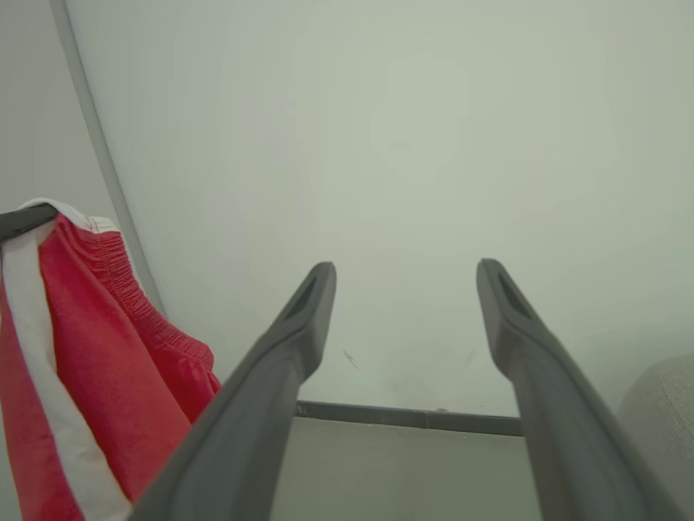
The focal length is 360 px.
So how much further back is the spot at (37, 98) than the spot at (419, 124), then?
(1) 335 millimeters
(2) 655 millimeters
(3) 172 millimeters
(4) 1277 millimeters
(3)
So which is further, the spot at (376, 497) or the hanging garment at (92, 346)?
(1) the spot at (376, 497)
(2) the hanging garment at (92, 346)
(1)
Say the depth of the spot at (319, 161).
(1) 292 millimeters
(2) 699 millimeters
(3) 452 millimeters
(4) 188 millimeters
(2)
